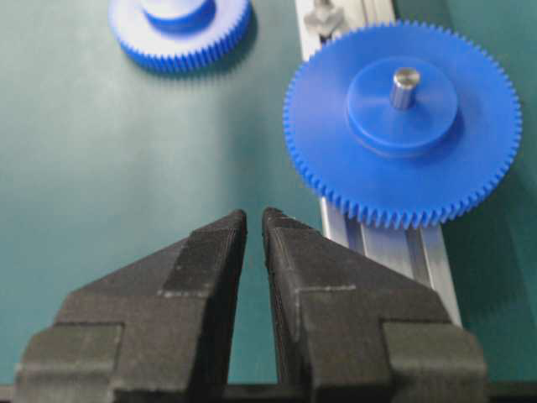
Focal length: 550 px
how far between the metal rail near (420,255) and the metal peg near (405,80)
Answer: 8.8 centimetres.
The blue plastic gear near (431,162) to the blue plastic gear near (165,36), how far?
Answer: 20.1 centimetres.
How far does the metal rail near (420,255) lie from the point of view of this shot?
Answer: 27.7 centimetres.
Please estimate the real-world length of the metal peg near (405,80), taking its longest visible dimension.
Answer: 2.0 centimetres.
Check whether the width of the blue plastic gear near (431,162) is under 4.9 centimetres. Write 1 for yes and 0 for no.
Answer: 0
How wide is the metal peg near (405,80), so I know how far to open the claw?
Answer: 1.0 centimetres.
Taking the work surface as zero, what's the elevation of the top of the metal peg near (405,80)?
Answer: 7.9 centimetres.
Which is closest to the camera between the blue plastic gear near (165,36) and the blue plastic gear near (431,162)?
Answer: The blue plastic gear near (431,162).
